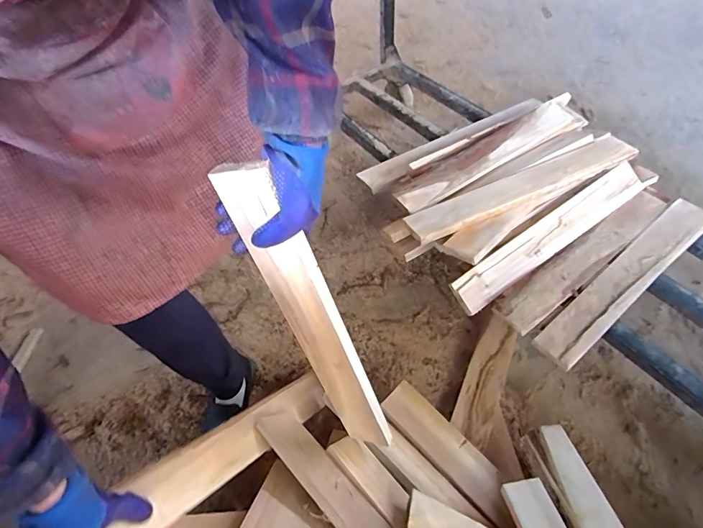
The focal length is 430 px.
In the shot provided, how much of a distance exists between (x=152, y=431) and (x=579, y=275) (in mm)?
922

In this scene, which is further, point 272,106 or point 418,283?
point 418,283

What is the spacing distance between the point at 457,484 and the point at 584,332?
348 millimetres

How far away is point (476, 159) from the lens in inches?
36.64

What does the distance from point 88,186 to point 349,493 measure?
0.559 m

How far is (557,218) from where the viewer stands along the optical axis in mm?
889

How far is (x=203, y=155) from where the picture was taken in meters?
0.585

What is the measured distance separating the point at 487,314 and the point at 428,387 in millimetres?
220

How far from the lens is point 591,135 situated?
39.38 inches

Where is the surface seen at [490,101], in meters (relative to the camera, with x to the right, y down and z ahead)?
(0.524, -0.613, 1.608)

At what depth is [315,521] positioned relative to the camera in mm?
614

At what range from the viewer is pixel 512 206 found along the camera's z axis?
0.865 meters

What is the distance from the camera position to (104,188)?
0.520 meters

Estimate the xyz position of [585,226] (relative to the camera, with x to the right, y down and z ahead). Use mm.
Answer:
(495, -78, 905)

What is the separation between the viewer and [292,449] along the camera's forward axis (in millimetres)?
686

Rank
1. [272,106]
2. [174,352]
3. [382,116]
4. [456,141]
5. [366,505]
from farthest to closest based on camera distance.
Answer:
[382,116] → [456,141] → [174,352] → [366,505] → [272,106]

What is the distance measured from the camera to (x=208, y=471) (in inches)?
23.90

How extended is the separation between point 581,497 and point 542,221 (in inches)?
20.06

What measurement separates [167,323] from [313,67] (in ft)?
1.653

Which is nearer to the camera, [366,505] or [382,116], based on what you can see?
[366,505]

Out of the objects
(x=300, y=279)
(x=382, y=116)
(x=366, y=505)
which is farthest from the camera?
(x=382, y=116)

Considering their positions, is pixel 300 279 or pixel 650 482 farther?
pixel 650 482

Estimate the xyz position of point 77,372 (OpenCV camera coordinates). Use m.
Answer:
(-0.627, 0.248, 0.980)
